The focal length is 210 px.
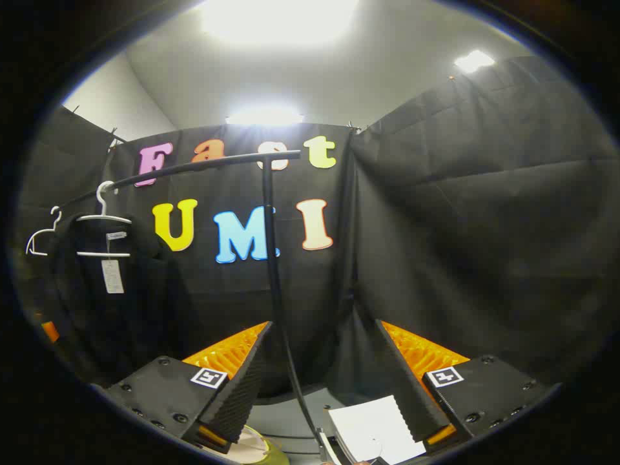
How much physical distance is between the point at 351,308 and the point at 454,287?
708 millimetres

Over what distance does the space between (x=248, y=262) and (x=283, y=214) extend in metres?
0.35

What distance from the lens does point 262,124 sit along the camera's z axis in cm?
124.0

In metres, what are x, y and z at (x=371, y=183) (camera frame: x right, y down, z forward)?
(0.337, -0.316, 1.092)

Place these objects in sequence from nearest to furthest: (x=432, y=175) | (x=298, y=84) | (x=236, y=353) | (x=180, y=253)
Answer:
1. (x=236, y=353)
2. (x=432, y=175)
3. (x=180, y=253)
4. (x=298, y=84)

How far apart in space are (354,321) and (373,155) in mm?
1125

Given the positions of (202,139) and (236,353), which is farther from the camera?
(202,139)

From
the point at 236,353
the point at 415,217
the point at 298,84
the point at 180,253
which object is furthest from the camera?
the point at 298,84

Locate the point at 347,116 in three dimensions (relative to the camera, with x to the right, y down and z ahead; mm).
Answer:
(498, -1861, 2460)

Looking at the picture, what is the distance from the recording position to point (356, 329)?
111.1 cm

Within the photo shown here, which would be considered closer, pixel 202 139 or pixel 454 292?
pixel 454 292

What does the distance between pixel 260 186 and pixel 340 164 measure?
531 millimetres

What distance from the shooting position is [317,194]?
3.904 feet

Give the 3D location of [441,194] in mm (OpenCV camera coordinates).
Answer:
(492, -167, 656)

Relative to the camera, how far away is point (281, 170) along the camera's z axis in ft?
3.88

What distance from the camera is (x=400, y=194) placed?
0.88m

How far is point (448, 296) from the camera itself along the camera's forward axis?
24.17 inches

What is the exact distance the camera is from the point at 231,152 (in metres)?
1.18

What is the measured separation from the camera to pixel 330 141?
1.28 m

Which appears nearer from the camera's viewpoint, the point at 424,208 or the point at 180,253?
the point at 424,208

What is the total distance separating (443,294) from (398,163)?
694 mm

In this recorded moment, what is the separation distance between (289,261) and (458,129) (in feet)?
3.54

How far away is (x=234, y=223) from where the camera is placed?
3.586 feet
